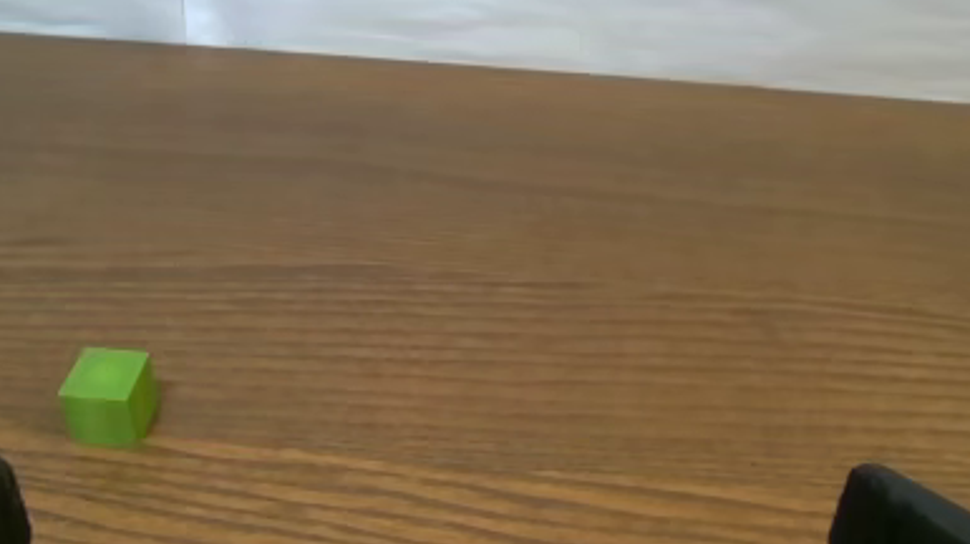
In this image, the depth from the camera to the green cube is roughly 31 cm.
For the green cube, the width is 4 cm.
